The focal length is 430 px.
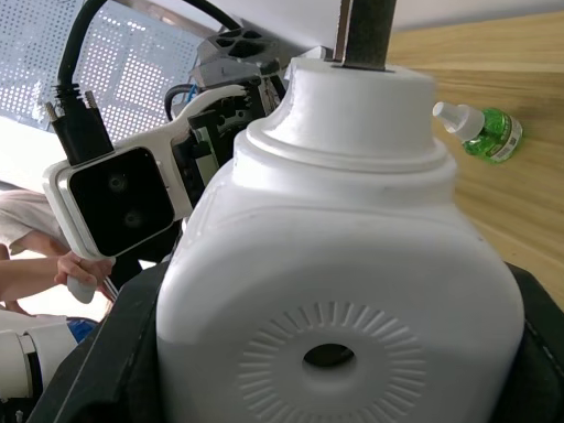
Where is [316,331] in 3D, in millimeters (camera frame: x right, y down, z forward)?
(5, 18, 64)

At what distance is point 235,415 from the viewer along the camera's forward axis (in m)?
0.07

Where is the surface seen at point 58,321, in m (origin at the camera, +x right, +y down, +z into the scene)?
(-0.183, 0.090, 0.350)

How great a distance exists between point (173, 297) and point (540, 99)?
39.1 cm

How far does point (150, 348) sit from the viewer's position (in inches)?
2.62

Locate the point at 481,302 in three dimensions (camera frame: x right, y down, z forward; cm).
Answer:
(2.9, 1.3, 6.2)

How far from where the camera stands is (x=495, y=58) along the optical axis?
1.398 feet

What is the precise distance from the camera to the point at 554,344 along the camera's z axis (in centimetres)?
6.3

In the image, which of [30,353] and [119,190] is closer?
[119,190]

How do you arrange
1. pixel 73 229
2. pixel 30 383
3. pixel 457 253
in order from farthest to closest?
1. pixel 30 383
2. pixel 73 229
3. pixel 457 253

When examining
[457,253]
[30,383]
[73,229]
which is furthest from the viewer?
[30,383]

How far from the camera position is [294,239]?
0.194 ft

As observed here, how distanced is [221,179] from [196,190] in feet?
0.38

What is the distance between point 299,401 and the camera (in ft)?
0.23

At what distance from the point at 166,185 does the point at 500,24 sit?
1.314 feet

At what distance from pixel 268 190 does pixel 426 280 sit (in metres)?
0.03

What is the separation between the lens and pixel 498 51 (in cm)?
42.4

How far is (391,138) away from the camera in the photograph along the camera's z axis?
0.06 m

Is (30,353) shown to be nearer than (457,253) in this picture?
No

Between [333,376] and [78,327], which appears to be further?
[78,327]

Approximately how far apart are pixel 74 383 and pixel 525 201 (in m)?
0.36

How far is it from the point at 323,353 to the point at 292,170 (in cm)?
3.0

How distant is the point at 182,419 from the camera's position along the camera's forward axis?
7.0 centimetres
